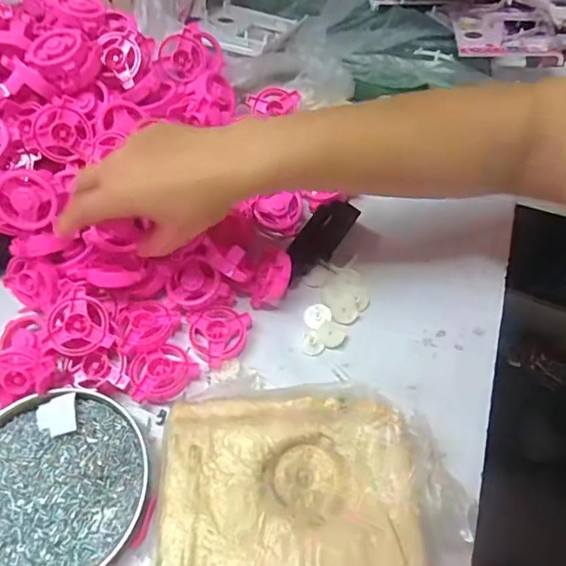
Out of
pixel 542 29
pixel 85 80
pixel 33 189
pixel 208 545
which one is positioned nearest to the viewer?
pixel 208 545

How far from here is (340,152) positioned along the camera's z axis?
31.8 cm

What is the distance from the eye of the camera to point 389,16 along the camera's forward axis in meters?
0.631

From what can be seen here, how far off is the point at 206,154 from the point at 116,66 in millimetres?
220

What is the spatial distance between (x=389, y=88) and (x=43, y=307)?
0.458 meters

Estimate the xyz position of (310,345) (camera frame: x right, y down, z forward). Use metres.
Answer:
(0.024, 0.054, 0.414)

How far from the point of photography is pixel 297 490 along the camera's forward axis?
35.2cm

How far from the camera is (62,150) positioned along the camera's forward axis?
42.3 centimetres

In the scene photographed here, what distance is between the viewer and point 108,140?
41.0cm

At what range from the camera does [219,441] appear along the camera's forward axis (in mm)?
351

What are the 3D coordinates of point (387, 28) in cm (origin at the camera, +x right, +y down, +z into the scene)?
(13.4, -32.5, 61.5)

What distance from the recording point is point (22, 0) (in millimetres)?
569

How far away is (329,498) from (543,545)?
17.7cm

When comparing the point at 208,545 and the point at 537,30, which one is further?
the point at 537,30

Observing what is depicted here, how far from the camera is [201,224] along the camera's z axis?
33.5 centimetres

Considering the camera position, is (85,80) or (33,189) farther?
(85,80)

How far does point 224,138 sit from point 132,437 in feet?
0.751

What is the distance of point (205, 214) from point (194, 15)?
0.408 metres

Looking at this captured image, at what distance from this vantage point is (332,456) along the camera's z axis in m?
0.357

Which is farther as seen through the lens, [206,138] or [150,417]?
[150,417]

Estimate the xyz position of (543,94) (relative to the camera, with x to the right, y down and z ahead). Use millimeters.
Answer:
(172, -125, 319)

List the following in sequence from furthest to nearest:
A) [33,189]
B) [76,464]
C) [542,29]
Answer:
[542,29]
[33,189]
[76,464]

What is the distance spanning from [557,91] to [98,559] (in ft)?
1.440
